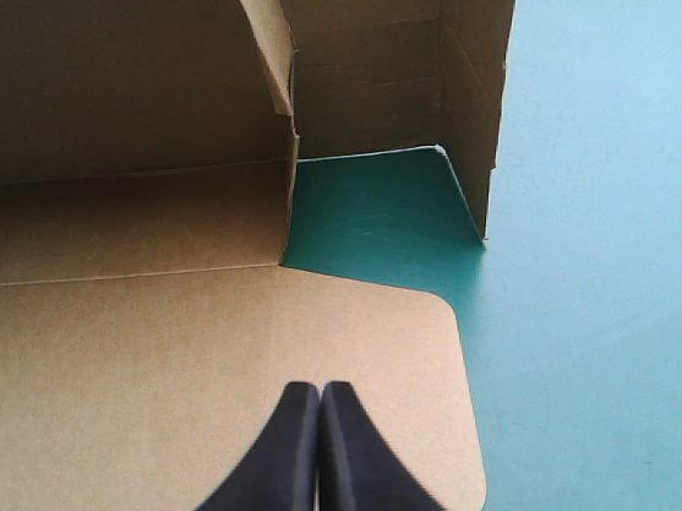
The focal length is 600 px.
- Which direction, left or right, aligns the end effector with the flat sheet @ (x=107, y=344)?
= left
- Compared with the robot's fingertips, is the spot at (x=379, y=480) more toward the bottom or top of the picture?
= bottom
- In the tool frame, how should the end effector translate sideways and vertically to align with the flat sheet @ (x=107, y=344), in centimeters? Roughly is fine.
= 12 left; 9 down
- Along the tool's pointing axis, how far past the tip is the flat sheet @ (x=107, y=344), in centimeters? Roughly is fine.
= 19
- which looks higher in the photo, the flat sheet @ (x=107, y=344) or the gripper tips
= the flat sheet @ (x=107, y=344)
